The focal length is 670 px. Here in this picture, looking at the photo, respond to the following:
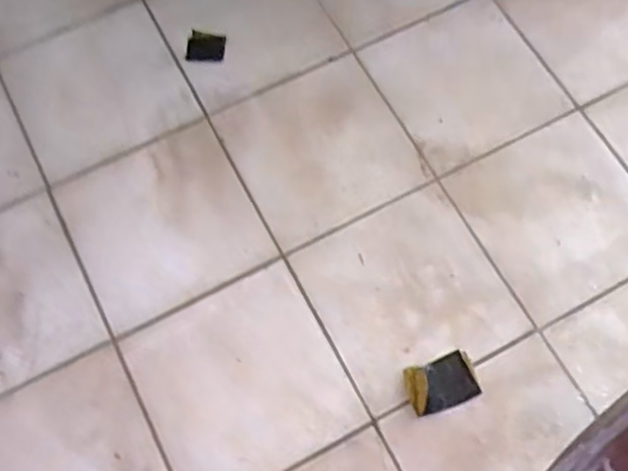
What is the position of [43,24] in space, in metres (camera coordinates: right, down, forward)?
(-0.532, -0.416, 1.308)

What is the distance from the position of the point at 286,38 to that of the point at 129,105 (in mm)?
319

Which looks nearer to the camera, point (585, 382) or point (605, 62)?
point (585, 382)

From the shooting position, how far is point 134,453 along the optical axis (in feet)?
3.246

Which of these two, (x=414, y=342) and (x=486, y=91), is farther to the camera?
(x=486, y=91)

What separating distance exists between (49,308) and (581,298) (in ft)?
2.765

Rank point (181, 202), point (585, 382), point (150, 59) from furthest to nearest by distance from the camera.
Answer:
point (150, 59) > point (181, 202) > point (585, 382)

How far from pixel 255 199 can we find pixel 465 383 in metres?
0.450

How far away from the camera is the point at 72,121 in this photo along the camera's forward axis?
120.0cm

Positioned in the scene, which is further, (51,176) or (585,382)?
(51,176)

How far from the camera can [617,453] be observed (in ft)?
1.749

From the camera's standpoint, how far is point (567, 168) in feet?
3.739

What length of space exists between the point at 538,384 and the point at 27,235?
846 millimetres

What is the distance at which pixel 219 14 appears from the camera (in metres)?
1.281

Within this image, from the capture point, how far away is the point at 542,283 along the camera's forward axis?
107.3 centimetres

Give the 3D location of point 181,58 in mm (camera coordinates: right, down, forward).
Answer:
(-247, -331, 1242)

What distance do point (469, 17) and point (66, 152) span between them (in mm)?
787

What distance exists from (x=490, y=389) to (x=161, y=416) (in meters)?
0.502

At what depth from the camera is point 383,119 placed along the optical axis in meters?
1.181

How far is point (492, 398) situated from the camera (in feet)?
3.333

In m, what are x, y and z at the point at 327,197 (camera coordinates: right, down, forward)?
(0.022, -0.065, 1.131)

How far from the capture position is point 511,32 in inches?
49.07

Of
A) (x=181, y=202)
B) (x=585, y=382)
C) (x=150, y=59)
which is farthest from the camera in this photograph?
(x=150, y=59)
